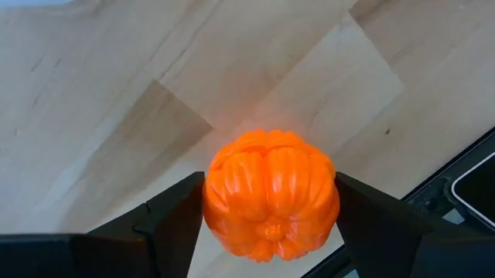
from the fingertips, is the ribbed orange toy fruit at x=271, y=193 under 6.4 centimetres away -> yes
